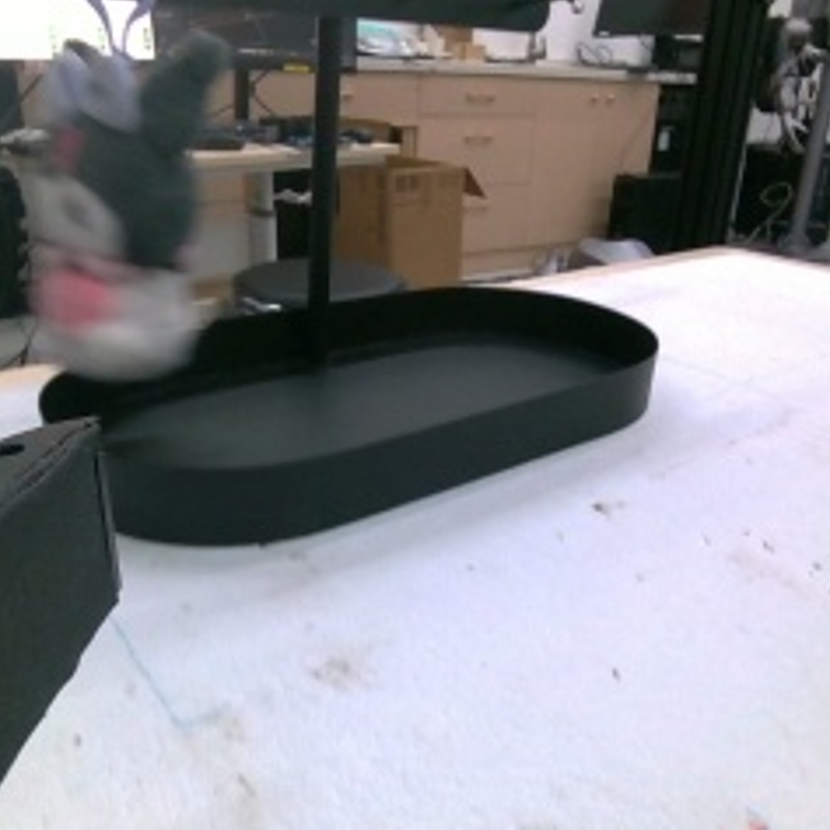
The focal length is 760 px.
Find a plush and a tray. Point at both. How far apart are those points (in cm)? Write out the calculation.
Plush: at (106, 183), depth ≈ 29.1 cm
Tray: at (281, 439), depth ≈ 33.6 cm
Gap in the image plane ≈ 11.7 cm
Depth gap = 33.6 - 29.1 = 4.5 cm
Total distance = sqrt(gap in the image plane^2 + depth gap^2) = sqrt(11.7^2 + 4.5^2) = 12.5 cm
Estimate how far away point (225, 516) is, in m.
0.253
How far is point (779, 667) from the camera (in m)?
0.213
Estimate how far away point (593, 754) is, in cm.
18.3
